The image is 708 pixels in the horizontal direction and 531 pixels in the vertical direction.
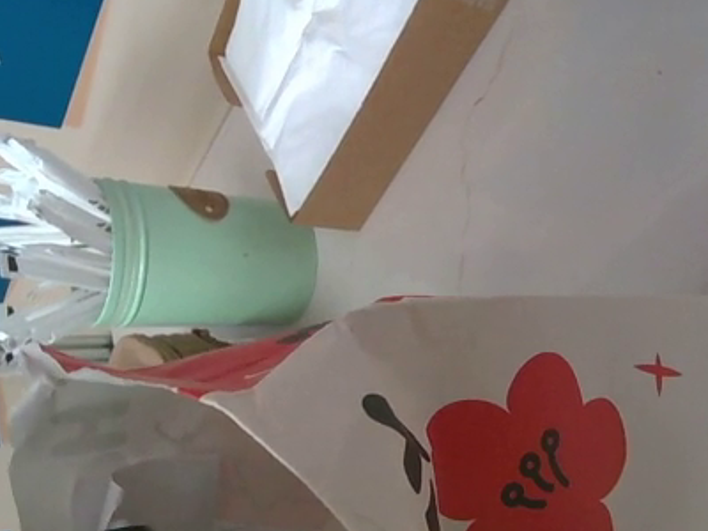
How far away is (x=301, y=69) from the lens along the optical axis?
503mm

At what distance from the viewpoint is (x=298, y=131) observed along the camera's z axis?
50.0cm

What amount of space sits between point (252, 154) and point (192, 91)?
9.9 centimetres

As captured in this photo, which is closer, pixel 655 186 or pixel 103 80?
pixel 655 186

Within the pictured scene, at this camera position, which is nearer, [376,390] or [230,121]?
[376,390]

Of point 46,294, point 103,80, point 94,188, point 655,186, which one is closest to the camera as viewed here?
point 655,186

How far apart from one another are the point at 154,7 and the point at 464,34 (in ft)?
1.038

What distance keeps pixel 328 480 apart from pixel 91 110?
682mm

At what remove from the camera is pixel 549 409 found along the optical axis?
0.109 meters

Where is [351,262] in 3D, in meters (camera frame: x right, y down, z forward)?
(-0.001, -0.001, 0.526)

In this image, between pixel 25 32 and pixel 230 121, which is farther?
pixel 230 121

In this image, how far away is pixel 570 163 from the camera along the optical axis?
366mm

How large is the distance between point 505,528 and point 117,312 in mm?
432

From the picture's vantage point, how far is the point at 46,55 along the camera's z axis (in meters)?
0.629

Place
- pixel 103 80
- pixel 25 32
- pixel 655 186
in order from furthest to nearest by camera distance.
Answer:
1. pixel 103 80
2. pixel 25 32
3. pixel 655 186

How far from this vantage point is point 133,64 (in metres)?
0.660

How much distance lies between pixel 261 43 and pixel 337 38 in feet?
0.322

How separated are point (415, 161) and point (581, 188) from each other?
139mm

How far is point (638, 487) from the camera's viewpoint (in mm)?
118

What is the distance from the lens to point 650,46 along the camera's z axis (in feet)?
1.085

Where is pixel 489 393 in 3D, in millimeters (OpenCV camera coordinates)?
(20, 19, 103)

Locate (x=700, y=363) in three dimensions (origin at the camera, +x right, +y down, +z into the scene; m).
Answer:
(0.072, 0.020, 0.136)

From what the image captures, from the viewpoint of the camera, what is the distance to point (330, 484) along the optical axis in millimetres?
71
